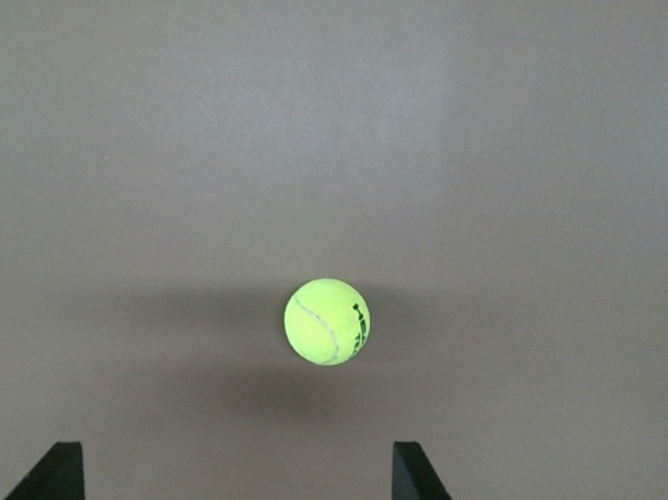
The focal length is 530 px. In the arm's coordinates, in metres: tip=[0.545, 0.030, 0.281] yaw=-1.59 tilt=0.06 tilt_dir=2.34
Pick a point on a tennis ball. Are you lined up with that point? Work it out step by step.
Tennis ball: pixel (327, 323)
Where the gripper would land: (274, 283)
Offset right in the image ≈ 0.040 m
Offset up in the image ≈ -0.021 m
Image right, in the arm's axes = (cos(yaw), sin(yaw)) = (cos(-1.59), sin(-1.59)) = (-0.019, -1.000)
Image up, in the arm's axes = (-sin(yaw), cos(yaw)) = (1.000, -0.019)
Move = offset right × image right + offset up × image up = 0.040 × (-0.019, -1.000) + (-0.021) × (1.000, -0.019) = (-0.022, -0.040) m
New position = tip + move = (0.545, 0.030) + (-0.022, -0.040) = (0.523, -0.010) m
Distance to move = √((-0.022)² + (-0.040)²) = 0.046 m
Lined up (within 0.02 m)? 0.046 ≥ 0.02, so no
